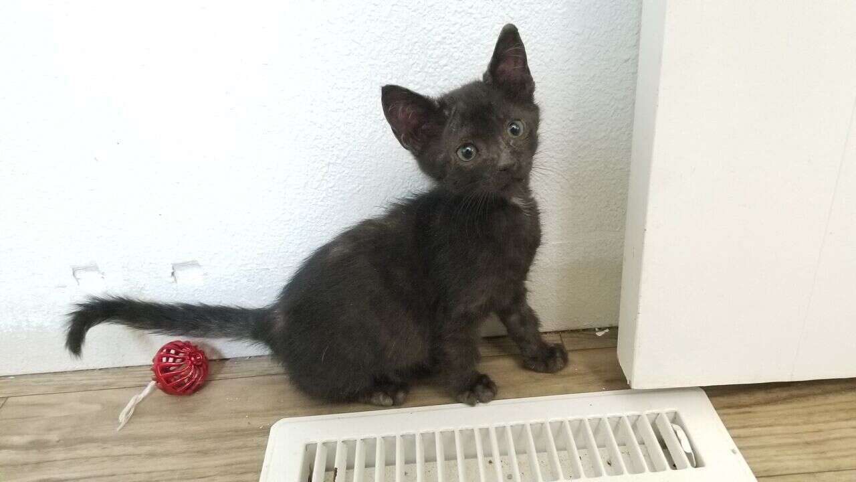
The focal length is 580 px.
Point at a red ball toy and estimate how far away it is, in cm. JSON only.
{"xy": [171, 374], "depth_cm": 40.7}
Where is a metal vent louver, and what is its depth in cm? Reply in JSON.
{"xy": [513, 443], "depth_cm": 35.6}
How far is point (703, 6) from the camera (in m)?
0.269
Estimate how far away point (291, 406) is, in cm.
40.4
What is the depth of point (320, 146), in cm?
38.0
